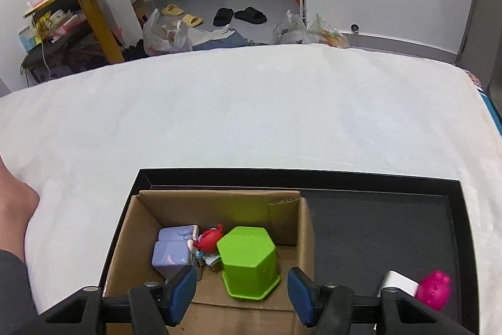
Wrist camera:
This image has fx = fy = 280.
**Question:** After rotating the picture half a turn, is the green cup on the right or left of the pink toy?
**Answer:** right

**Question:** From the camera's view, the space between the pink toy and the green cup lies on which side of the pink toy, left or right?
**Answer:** left

